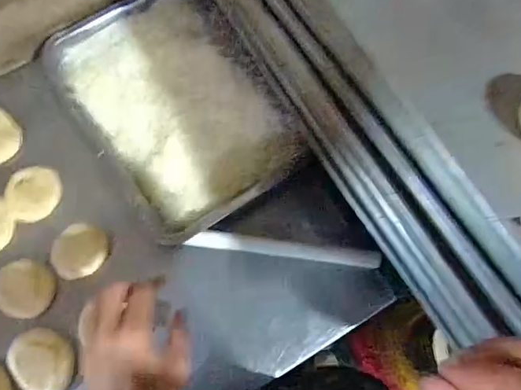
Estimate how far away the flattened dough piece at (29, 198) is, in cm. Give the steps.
Edge pixels: (3, 194), (62, 194)
Physical size ≈ 7.8 cm
Size in the image = 62 - 3 = 59 px
Focal length ≈ 460 px
Distance = focal length * physical size / size in the image = 460 * 7.8 / 59 = 60.8 cm
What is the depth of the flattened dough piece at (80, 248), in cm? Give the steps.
Edge pixels: (50, 252), (109, 252)
Physical size ≈ 7.6 cm
Size in the image = 109 - 50 = 59 px
Distance = focal length * physical size / size in the image = 460 * 7.6 / 59 = 59.3 cm
